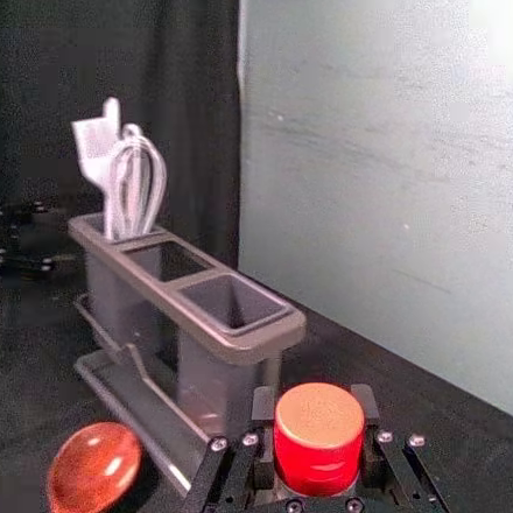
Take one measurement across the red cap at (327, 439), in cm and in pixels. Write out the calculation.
Physical size ~ 2.5 cm
Edge pixels: (274, 439), (364, 439)
Apparent size = 364 - 274 = 90 px
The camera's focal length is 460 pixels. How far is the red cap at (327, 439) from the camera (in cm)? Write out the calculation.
Distance from the camera = focal length * physical size / apparent size = 460 * 2.5 / 90 = 12.8 cm
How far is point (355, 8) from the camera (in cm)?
78.1
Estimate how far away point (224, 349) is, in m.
0.25
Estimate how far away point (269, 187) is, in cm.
101.4
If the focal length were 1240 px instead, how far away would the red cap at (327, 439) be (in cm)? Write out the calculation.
Distance from the camera = focal length * physical size / apparent size = 1240 * 2.5 / 90 = 34.4 cm
